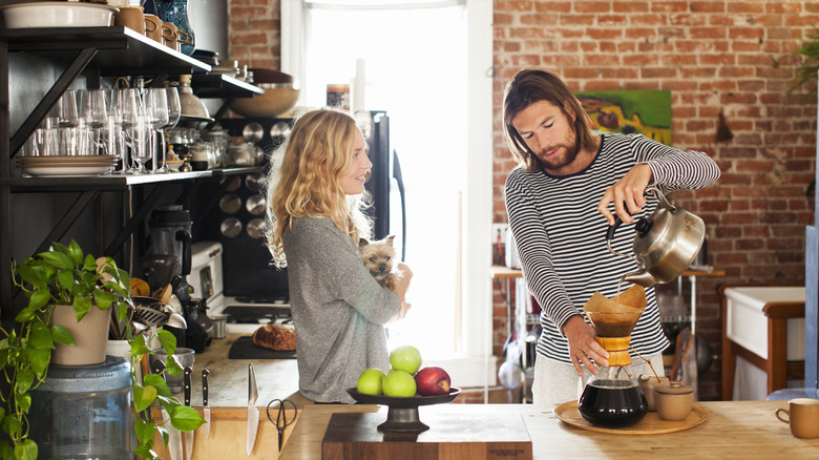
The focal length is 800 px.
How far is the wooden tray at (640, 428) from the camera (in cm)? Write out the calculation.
Edges: (554, 414), (708, 418)
True size parallel to the image plane: about 32.0 cm
Size in pixels = sqrt((708 - 554)^2 + (418 - 414)^2) = 154 px
Depth = focal length * true size / size in pixels = 800 * 32.0 / 154 = 166.2 cm
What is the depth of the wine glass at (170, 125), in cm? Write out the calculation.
Edges: (171, 85), (165, 169)
True size parallel to the image plane: about 23.3 cm
Size in pixels = sqrt((171 - 165)^2 + (169 - 85)^2) = 84 px
Depth = focal length * true size / size in pixels = 800 * 23.3 / 84 = 221.9 cm
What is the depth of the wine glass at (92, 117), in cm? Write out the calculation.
Edges: (91, 89), (94, 154)
True size parallel to the image plane: about 15.4 cm
Size in pixels = sqrt((94 - 91)^2 + (154 - 89)^2) = 65 px
Depth = focal length * true size / size in pixels = 800 * 15.4 / 65 = 189.5 cm
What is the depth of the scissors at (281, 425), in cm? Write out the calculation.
Edges: (267, 403), (282, 446)
True size parallel to the image plane: about 11.7 cm
Size in pixels = sqrt((282 - 267)^2 + (446 - 403)^2) = 46 px
Depth = focal length * true size / size in pixels = 800 * 11.7 / 46 = 203.5 cm
